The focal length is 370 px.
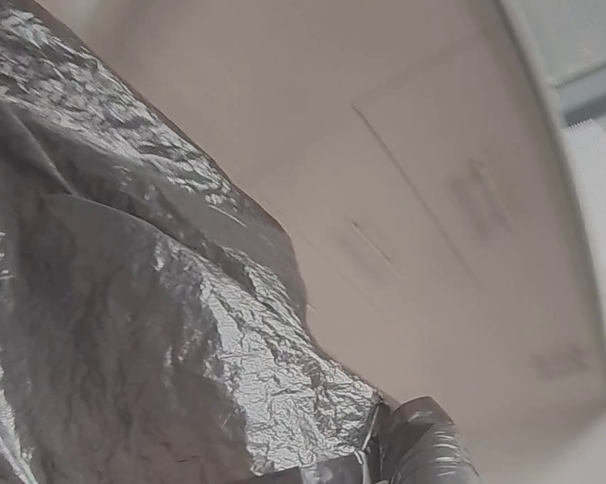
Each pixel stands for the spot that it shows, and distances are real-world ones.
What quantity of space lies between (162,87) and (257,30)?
174 mm

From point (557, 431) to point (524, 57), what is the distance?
119.4 centimetres

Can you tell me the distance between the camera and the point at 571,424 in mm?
921

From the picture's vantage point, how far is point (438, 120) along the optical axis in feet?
1.55

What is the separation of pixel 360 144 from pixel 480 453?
47.32 inches

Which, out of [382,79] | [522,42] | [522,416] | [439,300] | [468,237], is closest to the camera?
[522,42]

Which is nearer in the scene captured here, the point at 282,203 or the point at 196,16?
the point at 196,16

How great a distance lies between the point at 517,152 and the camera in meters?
0.46

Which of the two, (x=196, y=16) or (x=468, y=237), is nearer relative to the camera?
(x=196, y=16)

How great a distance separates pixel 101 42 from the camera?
509mm

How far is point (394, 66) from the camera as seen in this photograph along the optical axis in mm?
443

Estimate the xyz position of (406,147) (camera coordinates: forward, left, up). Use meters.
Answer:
(0.512, -0.143, 0.140)

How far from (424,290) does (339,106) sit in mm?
396

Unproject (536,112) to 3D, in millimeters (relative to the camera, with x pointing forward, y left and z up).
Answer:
(419, -299, 186)

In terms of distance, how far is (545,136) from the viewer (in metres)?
0.43

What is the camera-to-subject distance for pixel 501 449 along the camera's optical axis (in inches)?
41.20

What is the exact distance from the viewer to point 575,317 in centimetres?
63.9

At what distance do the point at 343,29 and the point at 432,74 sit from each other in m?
0.12

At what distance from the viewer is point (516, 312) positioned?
0.67 metres

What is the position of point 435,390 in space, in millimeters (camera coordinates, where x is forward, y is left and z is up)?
(969, -380, -435)

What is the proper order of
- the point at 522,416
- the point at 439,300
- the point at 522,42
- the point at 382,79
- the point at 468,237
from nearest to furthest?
the point at 522,42 → the point at 382,79 → the point at 468,237 → the point at 439,300 → the point at 522,416

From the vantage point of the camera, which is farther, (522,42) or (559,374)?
(559,374)

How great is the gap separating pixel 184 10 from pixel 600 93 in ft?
3.01
